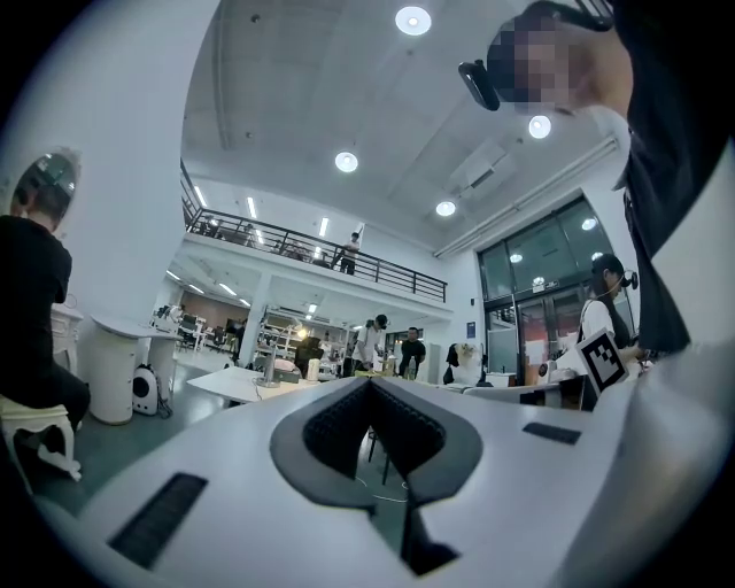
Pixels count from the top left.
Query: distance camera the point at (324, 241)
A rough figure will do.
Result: 433 centimetres
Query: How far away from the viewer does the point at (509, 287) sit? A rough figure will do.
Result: 379 centimetres
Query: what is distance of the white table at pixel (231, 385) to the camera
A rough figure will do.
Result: 68 centimetres
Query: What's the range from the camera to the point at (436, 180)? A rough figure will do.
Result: 425 centimetres
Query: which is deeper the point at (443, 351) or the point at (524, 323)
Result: the point at (443, 351)
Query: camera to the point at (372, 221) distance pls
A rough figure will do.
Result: 507 centimetres
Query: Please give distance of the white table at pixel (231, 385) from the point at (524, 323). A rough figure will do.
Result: 502 centimetres
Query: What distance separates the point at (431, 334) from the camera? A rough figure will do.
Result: 569 centimetres
